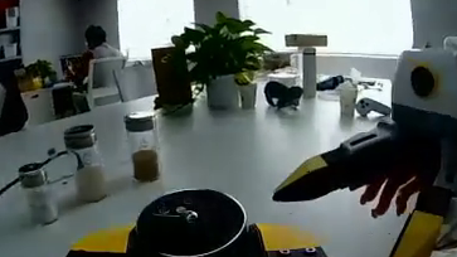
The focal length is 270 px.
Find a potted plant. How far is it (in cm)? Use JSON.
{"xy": [223, 49], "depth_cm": 92.8}
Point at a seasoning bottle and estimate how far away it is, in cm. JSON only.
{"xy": [140, 124], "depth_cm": 44.3}
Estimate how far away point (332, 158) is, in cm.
18.2
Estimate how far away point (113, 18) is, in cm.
416.2
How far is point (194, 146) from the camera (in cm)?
62.8
